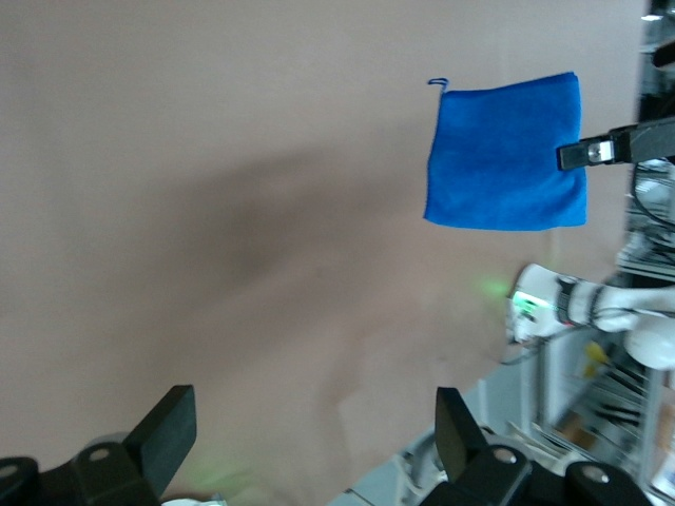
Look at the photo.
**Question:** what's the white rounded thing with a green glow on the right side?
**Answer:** part of a robot arm

**Question:** Distance, pixel (611, 276) to the towel near (505, 149)?
**Answer:** 1.458 m

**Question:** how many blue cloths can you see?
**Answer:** there's one blue cloth.

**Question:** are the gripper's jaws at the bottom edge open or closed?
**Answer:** they're open

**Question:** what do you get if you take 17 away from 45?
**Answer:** 45 minus 17 is 28.

